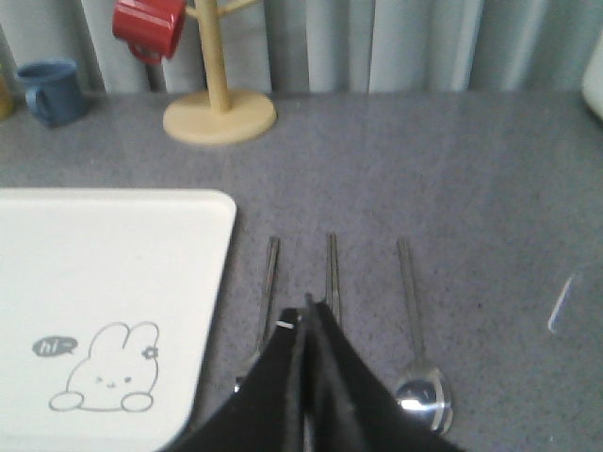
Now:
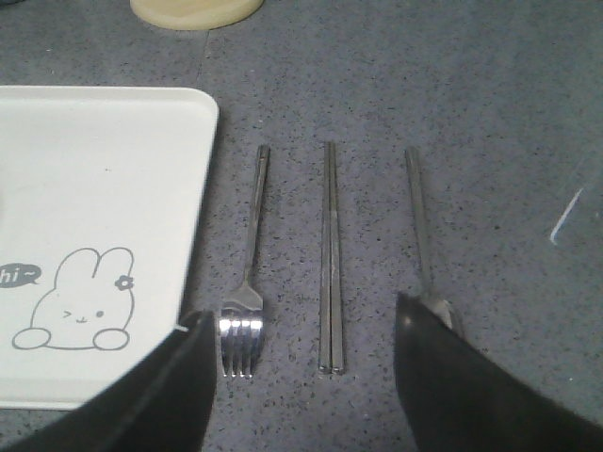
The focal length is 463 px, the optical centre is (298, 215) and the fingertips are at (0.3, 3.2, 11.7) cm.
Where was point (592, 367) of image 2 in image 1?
[570, 428]
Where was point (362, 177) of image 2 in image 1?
[360, 263]
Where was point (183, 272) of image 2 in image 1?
[202, 344]
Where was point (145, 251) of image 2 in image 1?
[169, 326]
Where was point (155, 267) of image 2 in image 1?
[178, 339]
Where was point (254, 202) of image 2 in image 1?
[266, 284]
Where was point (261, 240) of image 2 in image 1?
[271, 316]
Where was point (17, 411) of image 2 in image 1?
out of view
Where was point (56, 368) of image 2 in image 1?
[87, 427]
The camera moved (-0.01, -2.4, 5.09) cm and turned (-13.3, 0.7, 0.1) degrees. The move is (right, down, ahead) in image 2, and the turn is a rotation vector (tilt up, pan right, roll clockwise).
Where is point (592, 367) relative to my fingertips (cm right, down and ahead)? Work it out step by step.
Match in image 1: (570, 428)
Lens distortion: small
Without the rotation = (570, 428) rotated by (13.3, -0.7, -0.1) degrees = (543, 307)
Parallax in y = 307 - 367 = -60 px
Pixels from centre = 307 - 215 = 92 px
Depth = (focal length * move down - pixels from centre * move ahead) / parallax = (463 * (-2.4) - 92 * 5.09) / (-60) = (-1111.2 - 468.28) / (-60) = -1579.48 / (-60) = 26.3 cm
Right of the camera ~ 16.5 cm
Down from the camera ~ 8.6 cm
From the fingertips = (right, down, depth) - fingertips = (16.5, 8.6, 26.3) - (0.3, 3.2, 11.7) = (16.2, 5.4, 14.6) cm
Would the fingertips close on that exact spot? no
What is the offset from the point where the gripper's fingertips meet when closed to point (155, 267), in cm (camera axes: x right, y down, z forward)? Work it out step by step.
Match in image 1: (178, 339)
Lens distortion: small
Without the rotation = (178, 339) rotated by (13.3, -0.7, -0.1) degrees = (176, 229)
Parallax in y = 229 - 267 = -38 px
Pixels from centre = 229 - 215 = 14 px
Depth = (focal length * move down - pixels from centre * move ahead) / parallax = (463 * (-2.4) - 14 * 5.09) / (-38) = (-1111.2 - 71.26) / (-38) = -1182.46 / (-38) = 31.1 cm
Right of the camera = (x - centre x) * depth / focal length = (155 - 298) * 31.1 / 463 = -9.6 cm
Down from the camera = (y - centre y) * depth / focal length = (267 - 215) * 31.1 / 463 = 3.5 cm
From the fingertips = (right, down, depth) - fingertips = (-9.6, 3.5, 31.1) - (0.3, 3.2, 11.7) = (-9.9, 0.3, 19.4) cm
Would the fingertips close on that exact spot? no
